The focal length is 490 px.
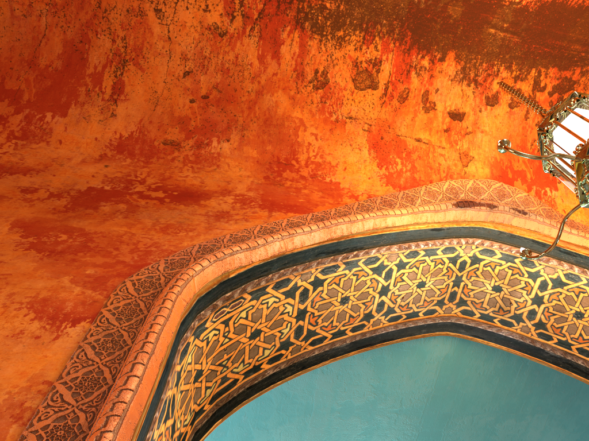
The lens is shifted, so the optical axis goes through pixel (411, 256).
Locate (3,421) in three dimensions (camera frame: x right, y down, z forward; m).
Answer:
(-1.27, 0.52, 1.53)

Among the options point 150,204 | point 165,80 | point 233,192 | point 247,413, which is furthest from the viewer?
point 247,413

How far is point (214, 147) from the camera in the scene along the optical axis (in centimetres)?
343

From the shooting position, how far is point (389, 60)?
12.7ft

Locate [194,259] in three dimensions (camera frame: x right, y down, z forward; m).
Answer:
(-1.09, 0.02, 2.45)

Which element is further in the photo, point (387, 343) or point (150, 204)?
point (387, 343)

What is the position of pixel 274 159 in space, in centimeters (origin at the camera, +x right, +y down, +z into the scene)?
(-100, -69, 352)

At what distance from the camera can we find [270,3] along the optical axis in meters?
3.54

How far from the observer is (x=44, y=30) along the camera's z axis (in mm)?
3323

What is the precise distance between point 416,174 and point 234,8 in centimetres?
178

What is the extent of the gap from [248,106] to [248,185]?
2.32ft

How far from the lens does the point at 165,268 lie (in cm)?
235

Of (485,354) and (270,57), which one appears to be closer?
(270,57)

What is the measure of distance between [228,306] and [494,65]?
112 inches

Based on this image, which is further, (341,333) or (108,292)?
(341,333)

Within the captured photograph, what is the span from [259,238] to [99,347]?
99 cm

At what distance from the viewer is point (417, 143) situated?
3933 millimetres

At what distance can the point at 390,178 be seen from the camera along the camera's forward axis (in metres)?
3.72

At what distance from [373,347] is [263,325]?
118 centimetres

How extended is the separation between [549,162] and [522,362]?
2.60 m

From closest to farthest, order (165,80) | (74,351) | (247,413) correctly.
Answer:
(74,351) < (165,80) < (247,413)

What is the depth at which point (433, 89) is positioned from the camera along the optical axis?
3.99 meters

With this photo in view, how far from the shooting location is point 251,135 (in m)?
3.56
